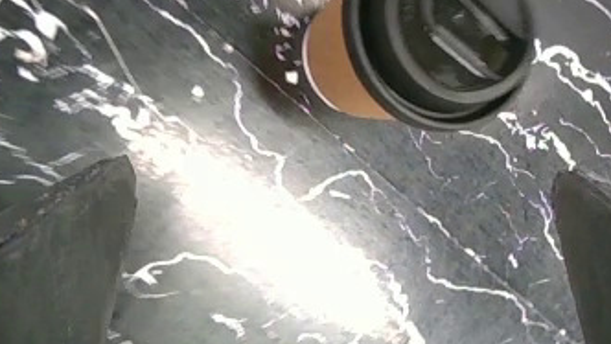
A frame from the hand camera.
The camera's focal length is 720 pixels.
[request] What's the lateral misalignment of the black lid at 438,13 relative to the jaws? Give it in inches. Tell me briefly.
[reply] Roughly 1.3 in right for the black lid at 438,13.
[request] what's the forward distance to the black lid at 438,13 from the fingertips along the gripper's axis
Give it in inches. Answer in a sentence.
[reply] It's 5.0 in.
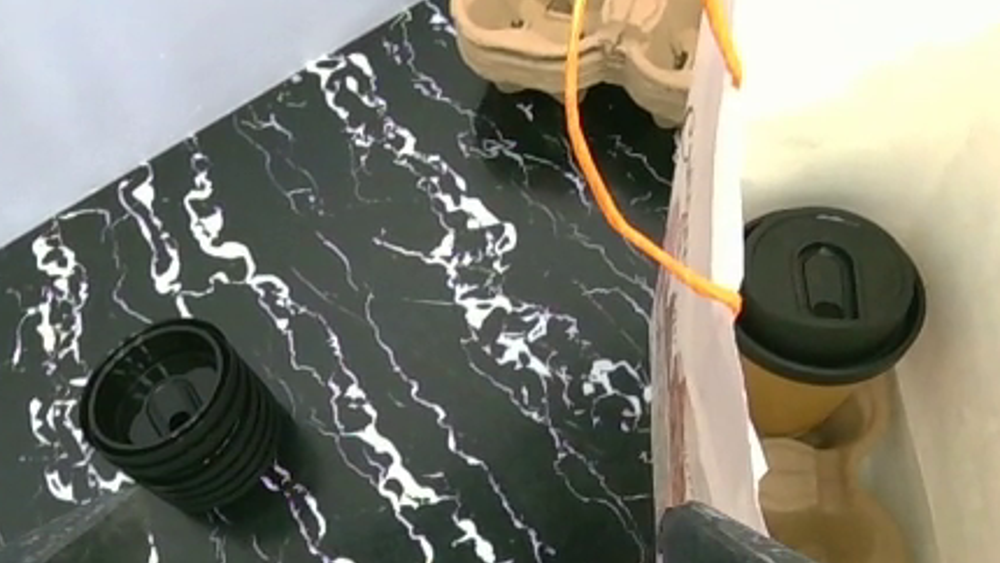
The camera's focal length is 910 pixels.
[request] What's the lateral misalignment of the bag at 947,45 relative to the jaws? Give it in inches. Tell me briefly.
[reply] Roughly 7.3 in right for the bag at 947,45.
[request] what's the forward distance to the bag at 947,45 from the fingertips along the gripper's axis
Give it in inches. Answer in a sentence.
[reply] It's 8.4 in.
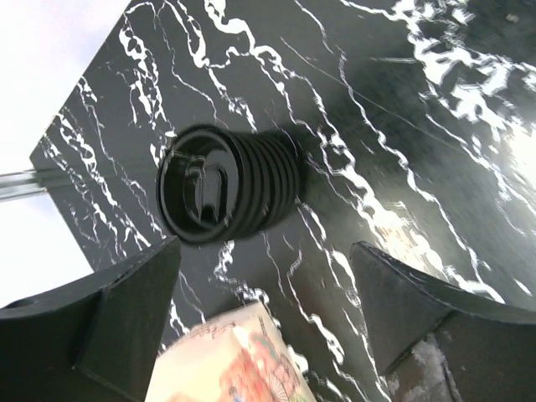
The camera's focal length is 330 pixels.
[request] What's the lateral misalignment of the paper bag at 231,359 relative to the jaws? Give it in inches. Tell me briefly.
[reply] Roughly 1.2 in left for the paper bag at 231,359.
